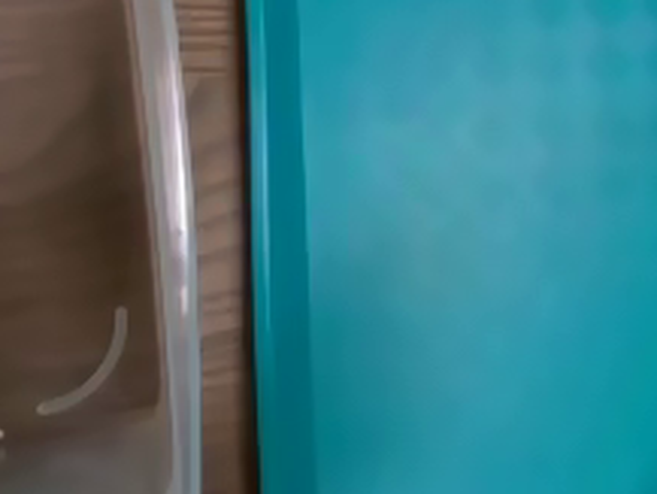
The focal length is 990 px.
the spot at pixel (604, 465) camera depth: 29.6 cm.
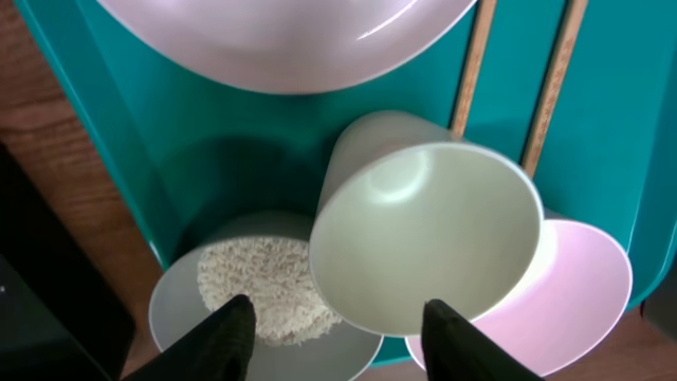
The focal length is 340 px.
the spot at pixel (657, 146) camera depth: 18.7 cm.
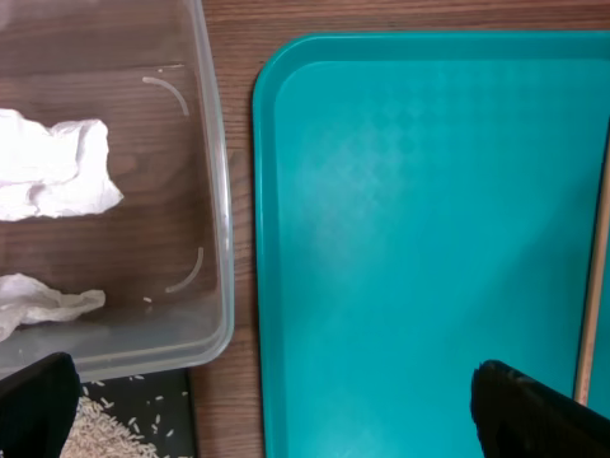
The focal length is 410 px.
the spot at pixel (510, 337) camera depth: 31.2 cm.
